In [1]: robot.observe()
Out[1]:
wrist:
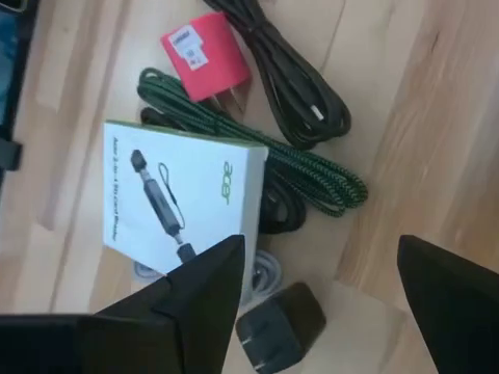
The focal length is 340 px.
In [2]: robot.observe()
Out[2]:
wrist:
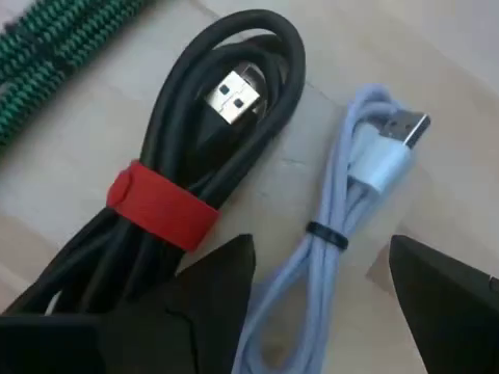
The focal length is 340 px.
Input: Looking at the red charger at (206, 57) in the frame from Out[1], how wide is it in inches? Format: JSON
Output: {"answer_in": 1.5}
